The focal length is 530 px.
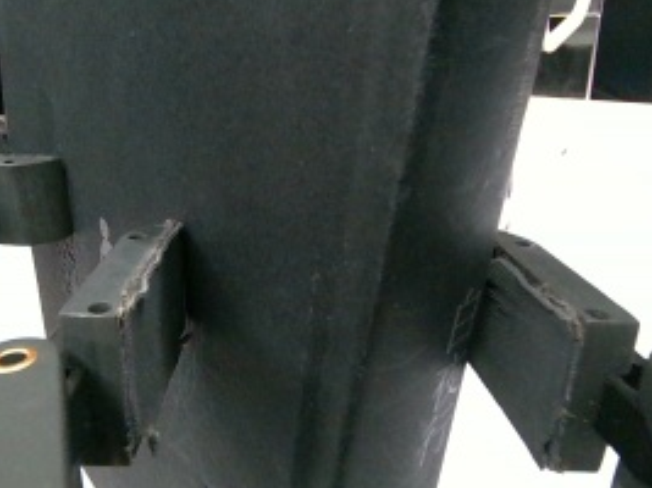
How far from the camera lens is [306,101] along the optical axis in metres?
0.063

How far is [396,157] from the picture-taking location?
0.058 metres

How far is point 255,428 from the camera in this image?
0.087 meters

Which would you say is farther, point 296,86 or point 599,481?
point 599,481

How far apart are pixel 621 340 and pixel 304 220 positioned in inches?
1.67

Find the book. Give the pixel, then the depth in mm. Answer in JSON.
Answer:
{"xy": [252, 135], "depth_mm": 71}

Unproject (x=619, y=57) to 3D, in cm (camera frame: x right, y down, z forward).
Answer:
(82.4, -52.9, 156.9)

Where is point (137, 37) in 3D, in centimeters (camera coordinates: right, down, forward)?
(-3.1, -3.4, 8.6)

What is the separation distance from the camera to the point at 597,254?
292mm

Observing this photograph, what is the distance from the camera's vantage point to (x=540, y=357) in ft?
0.246

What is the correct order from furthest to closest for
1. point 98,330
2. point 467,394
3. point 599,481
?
point 467,394
point 599,481
point 98,330

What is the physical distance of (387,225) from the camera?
61 mm

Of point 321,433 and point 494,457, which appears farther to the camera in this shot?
point 494,457

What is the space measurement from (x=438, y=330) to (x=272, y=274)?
0.078ft

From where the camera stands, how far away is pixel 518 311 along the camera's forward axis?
79mm

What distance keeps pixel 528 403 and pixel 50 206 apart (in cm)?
12.2

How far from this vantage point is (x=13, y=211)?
0.429 feet
